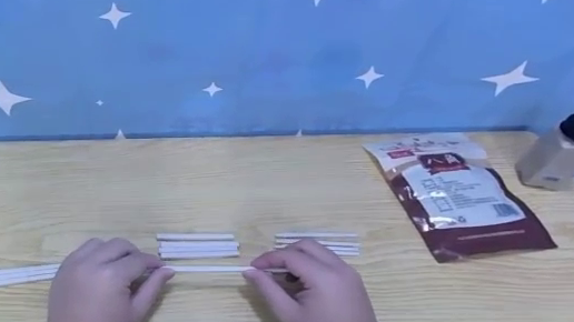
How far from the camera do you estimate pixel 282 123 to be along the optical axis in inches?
27.93

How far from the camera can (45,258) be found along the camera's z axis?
53.1 centimetres

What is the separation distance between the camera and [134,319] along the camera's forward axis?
46.7 centimetres

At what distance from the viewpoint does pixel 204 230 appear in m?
0.601

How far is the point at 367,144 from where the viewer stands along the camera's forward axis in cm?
73.8

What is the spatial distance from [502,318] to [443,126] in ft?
0.956

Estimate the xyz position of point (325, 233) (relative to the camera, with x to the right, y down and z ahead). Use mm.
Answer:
(39, 90, 628)

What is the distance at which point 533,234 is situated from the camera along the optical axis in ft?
2.263

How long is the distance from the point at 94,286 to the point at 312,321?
0.630 ft

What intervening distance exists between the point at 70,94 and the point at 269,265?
31.4 centimetres

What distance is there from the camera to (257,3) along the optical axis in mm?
559

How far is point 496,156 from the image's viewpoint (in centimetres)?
78.2

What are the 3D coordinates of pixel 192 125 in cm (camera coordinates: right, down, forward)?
(-12.0, -5.1, 68.3)

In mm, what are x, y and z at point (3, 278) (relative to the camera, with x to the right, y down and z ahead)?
(-292, 141, 501)

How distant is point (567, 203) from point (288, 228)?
0.338 meters

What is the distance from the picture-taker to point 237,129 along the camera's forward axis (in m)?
0.697
